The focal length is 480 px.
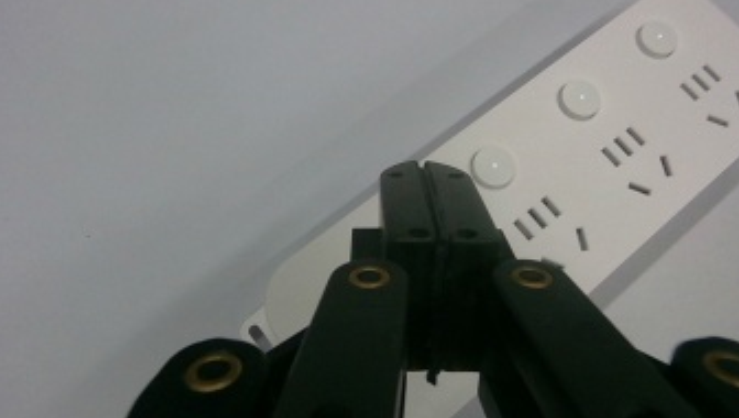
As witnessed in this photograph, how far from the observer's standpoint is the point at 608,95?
171 mm

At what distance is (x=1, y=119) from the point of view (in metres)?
0.20

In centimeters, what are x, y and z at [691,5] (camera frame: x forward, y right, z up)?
(18.5, 12.7, 8.0)

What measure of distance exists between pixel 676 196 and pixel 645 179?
12mm

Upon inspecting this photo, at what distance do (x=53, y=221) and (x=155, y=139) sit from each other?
0.05 m

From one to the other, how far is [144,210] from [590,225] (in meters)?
0.16

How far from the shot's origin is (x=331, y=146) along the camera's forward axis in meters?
0.20

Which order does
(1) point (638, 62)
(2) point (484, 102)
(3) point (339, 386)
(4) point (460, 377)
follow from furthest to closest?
1. (2) point (484, 102)
2. (1) point (638, 62)
3. (4) point (460, 377)
4. (3) point (339, 386)

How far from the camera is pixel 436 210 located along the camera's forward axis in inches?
3.79

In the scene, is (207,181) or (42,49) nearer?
(207,181)

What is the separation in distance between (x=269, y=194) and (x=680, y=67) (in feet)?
0.54

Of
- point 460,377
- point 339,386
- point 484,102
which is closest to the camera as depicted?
point 339,386

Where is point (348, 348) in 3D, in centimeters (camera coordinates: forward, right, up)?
(6.1, -0.3, -1.8)

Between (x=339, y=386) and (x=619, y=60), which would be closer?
(x=339, y=386)

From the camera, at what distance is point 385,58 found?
0.21 meters

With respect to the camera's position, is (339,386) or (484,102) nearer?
(339,386)

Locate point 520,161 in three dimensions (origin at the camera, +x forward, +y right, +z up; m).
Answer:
(0.163, 0.052, 0.016)

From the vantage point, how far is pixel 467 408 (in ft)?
0.55

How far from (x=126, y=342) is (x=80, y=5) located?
6.02 inches

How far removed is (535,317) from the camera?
66 mm

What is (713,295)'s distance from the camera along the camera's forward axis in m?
0.18

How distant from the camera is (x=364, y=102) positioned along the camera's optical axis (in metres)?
0.20

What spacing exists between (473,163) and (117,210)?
5.36 inches
